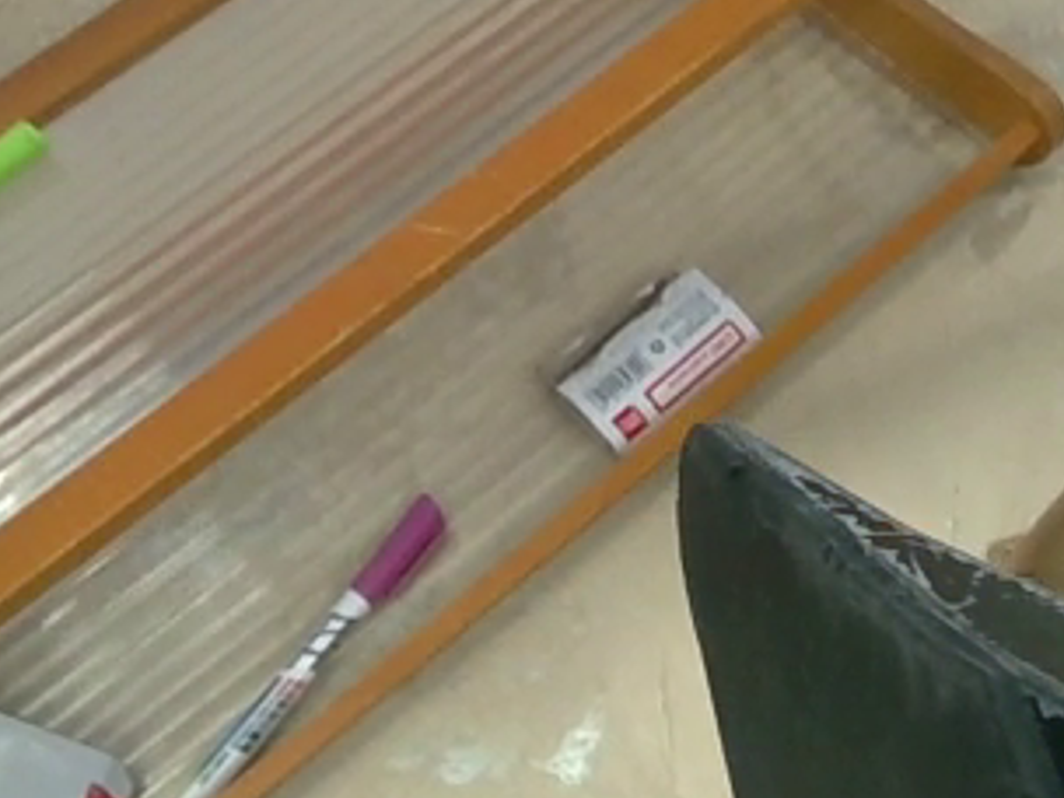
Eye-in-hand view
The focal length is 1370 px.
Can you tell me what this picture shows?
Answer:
A dark gripper tip is beside a wooden-framed tray or shelf with a ribbed clear surface, holding a purple-capped marker and a small white printed packet.
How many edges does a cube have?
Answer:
12 edges
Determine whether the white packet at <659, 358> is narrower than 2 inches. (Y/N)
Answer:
Y.
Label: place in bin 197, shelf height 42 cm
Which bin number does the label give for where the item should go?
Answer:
Bin 197
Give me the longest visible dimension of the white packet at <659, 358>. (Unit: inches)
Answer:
3
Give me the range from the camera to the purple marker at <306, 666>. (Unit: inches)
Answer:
18
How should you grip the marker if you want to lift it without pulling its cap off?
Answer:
Gently, around the middle of its barrel
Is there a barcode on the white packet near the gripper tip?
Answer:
Yes, there is
